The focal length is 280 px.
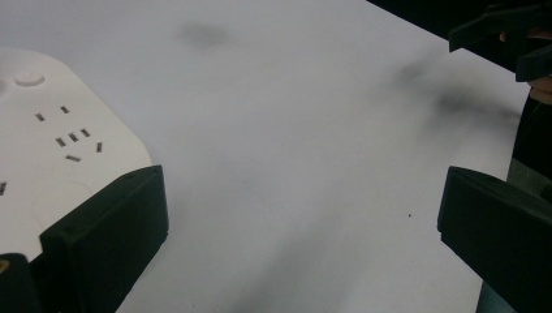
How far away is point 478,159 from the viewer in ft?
0.958

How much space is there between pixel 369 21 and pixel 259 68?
27.7cm

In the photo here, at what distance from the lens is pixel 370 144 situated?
0.268 m

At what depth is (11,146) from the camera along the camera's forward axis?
0.144m

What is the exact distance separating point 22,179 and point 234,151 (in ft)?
0.414

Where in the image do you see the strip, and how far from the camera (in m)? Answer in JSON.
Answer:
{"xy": [59, 150], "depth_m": 0.150}

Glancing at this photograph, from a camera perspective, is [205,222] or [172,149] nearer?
[205,222]

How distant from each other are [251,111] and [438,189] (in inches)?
7.10

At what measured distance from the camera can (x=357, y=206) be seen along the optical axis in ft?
0.707

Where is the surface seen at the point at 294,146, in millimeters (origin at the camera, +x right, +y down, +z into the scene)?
(16, -9, 242)

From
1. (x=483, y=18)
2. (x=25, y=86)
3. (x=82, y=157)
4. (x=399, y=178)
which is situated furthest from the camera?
(x=483, y=18)

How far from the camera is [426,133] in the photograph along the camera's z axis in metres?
0.302

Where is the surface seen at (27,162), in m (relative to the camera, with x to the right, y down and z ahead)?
(-0.125, 0.003, 0.141)

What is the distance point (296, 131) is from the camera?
255 mm

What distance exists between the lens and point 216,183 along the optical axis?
20.0cm

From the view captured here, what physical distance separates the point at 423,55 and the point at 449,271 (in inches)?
13.90

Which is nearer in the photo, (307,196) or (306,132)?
(307,196)

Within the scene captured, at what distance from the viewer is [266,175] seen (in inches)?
8.46
